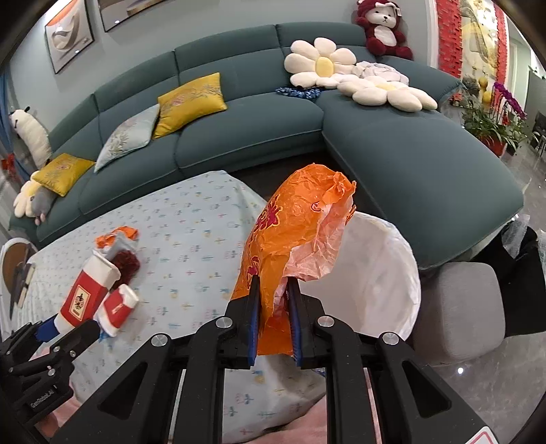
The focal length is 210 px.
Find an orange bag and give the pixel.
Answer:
(290, 232)

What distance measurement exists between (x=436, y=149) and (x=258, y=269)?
0.73 m

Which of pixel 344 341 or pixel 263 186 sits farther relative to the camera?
pixel 263 186

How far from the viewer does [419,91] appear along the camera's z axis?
670mm

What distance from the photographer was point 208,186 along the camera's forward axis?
495 mm

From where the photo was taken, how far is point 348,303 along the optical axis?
16.71 inches

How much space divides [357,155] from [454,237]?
403 millimetres

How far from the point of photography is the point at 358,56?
1036mm

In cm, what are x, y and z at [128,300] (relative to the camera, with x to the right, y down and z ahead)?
(-25.6, 12.4, 29.2)

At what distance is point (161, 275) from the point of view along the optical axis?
0.35 metres

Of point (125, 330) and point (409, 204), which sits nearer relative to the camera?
point (125, 330)

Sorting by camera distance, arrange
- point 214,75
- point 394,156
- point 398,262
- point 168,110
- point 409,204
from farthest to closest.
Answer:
point 214,75 > point 168,110 > point 394,156 > point 409,204 > point 398,262

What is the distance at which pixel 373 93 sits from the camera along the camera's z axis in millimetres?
698

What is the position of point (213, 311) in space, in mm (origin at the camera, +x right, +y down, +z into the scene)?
(-93, 124, 295)

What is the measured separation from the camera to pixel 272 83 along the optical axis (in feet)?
3.60

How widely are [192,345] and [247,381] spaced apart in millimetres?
226

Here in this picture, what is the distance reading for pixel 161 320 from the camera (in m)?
0.29

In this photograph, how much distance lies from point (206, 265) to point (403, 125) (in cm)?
77.8
